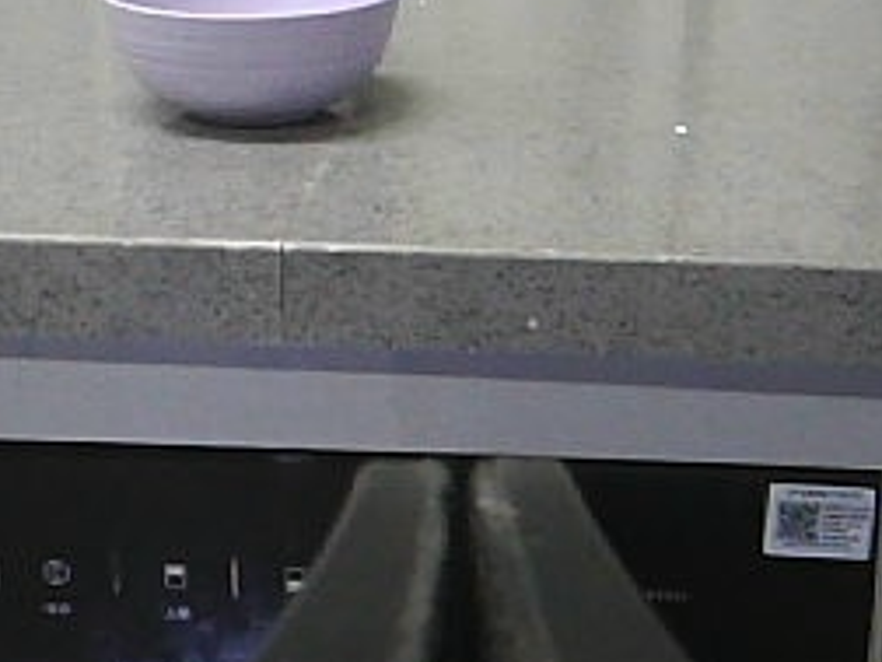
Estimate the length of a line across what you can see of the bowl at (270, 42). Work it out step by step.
True size ≈ 11.3 cm
Endpoints: (120, 42), (386, 42)
Size in pixels = 386 − 120 = 266 px
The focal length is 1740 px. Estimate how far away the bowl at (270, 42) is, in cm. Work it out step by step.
Distance = focal length × true size ÷ size in pixels = 1740 × 11.3 ÷ 266 = 73.9 cm
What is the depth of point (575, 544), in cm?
10.4
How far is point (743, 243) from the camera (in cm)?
62.7
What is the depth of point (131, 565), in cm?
68.3
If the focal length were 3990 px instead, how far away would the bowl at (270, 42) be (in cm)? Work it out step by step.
Distance = focal length × true size ÷ size in pixels = 3990 × 11.3 ÷ 266 = 169.5 cm
